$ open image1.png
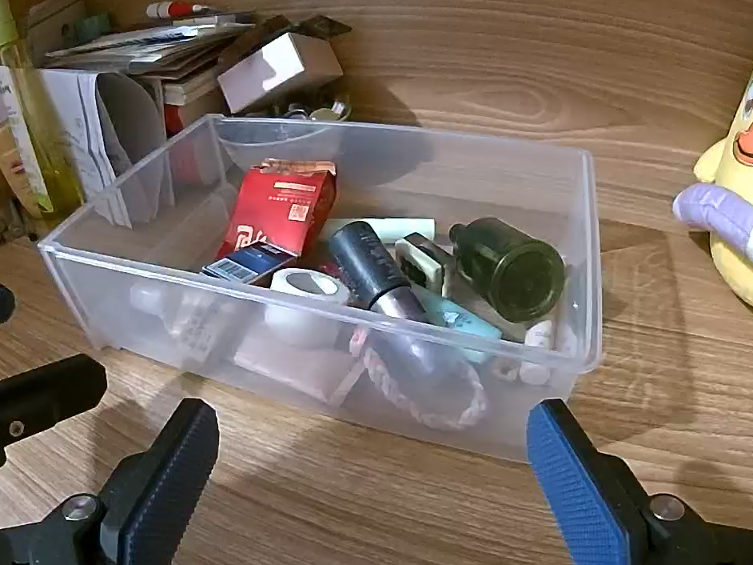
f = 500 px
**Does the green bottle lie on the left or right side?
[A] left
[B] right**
[B]

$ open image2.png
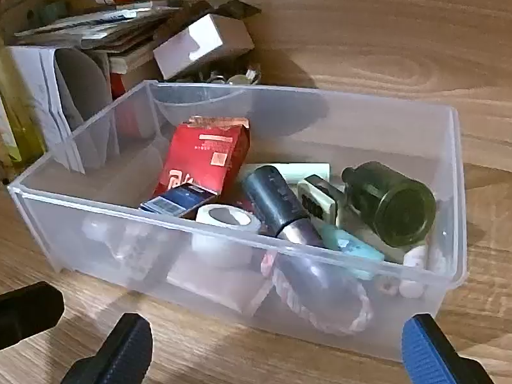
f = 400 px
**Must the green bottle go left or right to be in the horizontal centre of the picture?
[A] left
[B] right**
[A]

